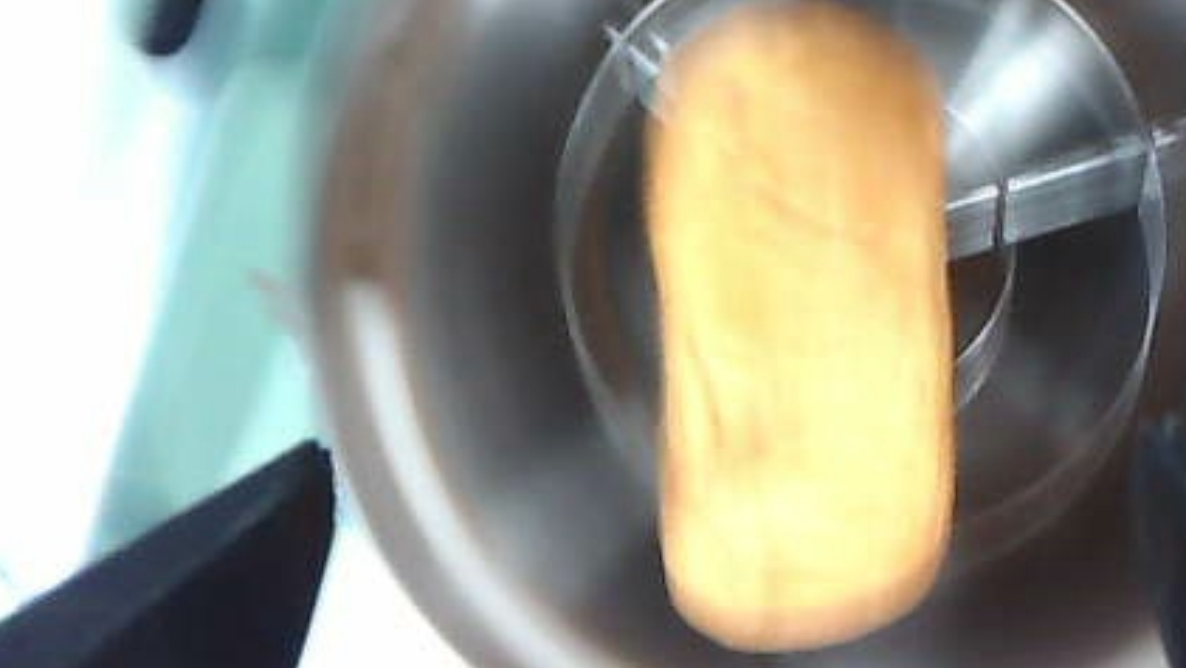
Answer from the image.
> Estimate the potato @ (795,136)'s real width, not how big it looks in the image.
Approximately 4.1 centimeters.
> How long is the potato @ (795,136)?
Approximately 9.5 centimeters.
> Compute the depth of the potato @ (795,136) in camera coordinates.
Approximately 18.2 centimeters.
